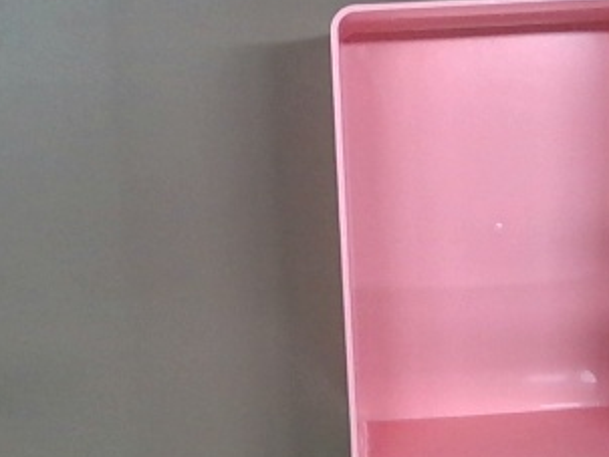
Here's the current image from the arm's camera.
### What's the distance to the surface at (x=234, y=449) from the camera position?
approx. 62.0 cm

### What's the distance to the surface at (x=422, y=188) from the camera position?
approx. 58.0 cm

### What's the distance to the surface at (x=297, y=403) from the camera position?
approx. 61.2 cm

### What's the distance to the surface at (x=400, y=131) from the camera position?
approx. 57.3 cm

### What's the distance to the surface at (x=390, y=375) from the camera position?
approx. 60.7 cm

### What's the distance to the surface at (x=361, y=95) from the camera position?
approx. 56.8 cm

